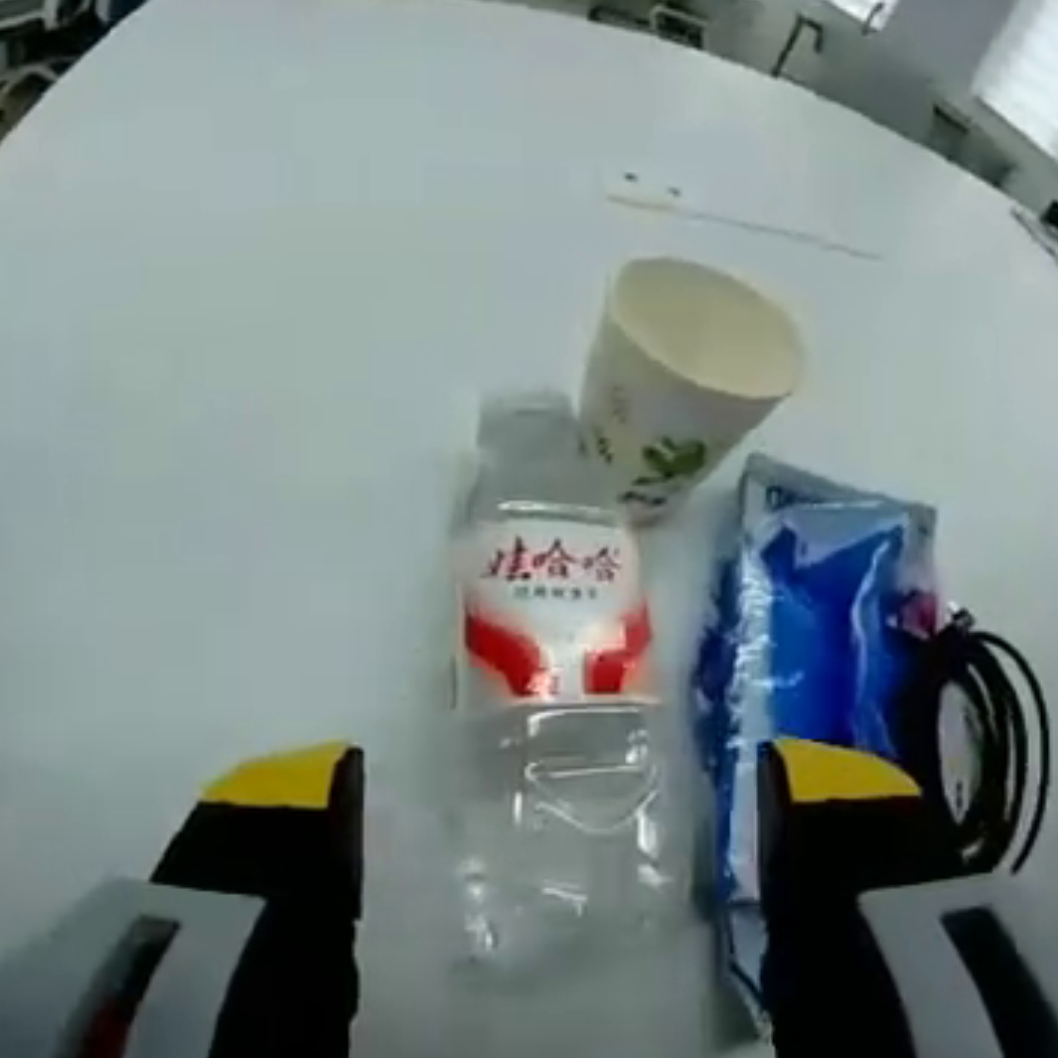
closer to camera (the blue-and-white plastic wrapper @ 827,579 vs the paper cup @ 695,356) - the paper cup
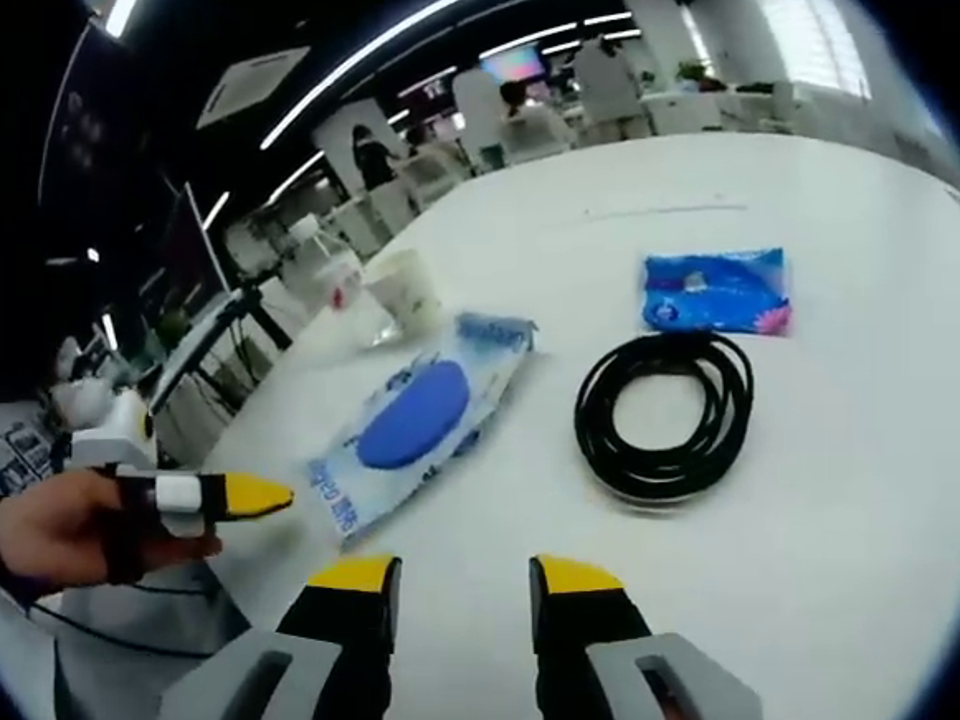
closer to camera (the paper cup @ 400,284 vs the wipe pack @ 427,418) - the wipe pack
